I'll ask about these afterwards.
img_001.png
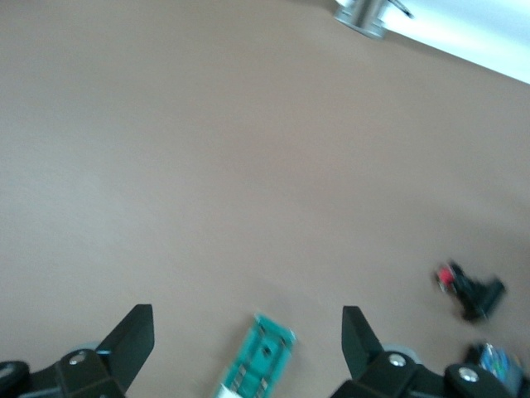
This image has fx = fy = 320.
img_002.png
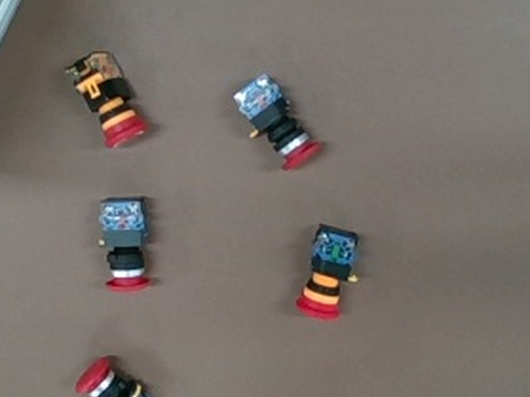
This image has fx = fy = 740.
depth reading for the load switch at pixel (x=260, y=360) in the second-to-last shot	0.280 meters
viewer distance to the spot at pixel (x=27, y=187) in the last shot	0.643 meters
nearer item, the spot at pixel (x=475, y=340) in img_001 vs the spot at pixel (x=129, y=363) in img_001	the spot at pixel (x=129, y=363) in img_001
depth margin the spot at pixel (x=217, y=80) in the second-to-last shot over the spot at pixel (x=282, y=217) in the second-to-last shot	0.077 meters
